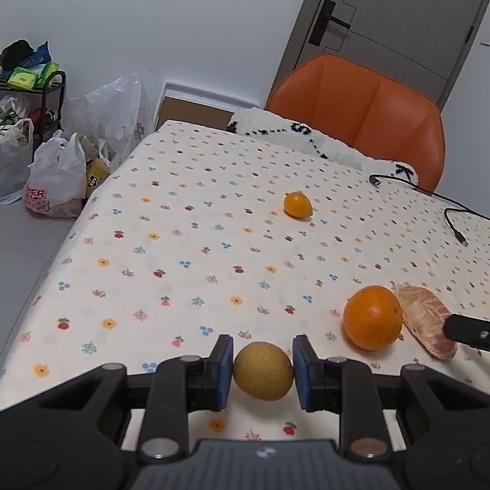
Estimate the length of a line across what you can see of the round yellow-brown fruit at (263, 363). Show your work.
Physical size ~ 2.4 cm
Edges: (263, 341), (263, 401)
Size in the image = 401 - 341 = 60 px
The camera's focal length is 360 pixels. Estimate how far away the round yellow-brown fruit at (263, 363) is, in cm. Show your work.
Distance from the camera = focal length * physical size / size in the image = 360 * 2.4 / 60 = 14.4 cm
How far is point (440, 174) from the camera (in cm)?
79.4
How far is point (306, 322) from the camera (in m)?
0.23
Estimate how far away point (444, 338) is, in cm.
23.4
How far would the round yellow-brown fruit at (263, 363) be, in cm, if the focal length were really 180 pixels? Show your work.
Distance from the camera = focal length * physical size / size in the image = 180 * 2.4 / 60 = 7.2 cm
